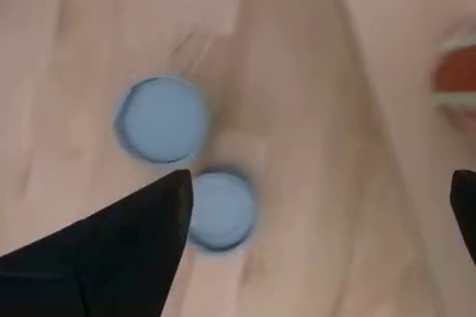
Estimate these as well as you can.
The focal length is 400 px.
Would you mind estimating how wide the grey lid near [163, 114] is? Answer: 2.5 inches.
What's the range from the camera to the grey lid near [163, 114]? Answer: 10.7 inches.
